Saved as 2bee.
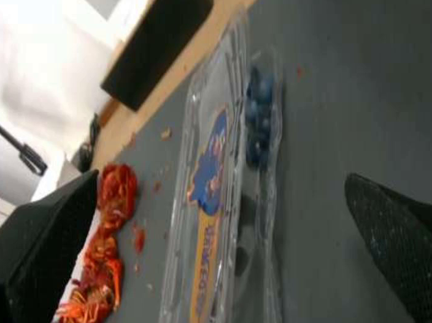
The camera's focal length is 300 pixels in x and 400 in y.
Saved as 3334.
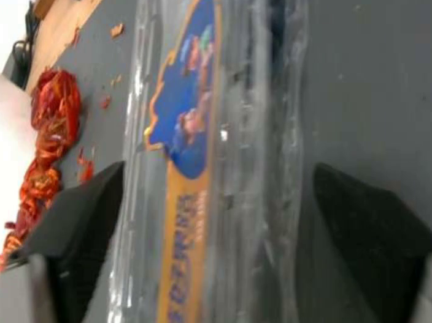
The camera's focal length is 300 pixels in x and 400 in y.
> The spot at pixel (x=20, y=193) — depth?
Estimated at 0.324 metres.
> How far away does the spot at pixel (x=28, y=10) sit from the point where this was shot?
Maybe 0.637 metres.
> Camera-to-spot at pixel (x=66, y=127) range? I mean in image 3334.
It's roughly 0.293 metres from the lens.
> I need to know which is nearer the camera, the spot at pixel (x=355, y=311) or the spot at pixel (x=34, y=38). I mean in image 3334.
Closer: the spot at pixel (x=355, y=311)
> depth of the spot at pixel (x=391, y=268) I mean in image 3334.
0.089 metres.
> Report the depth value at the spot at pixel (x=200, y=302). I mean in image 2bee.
Around 0.199 metres.
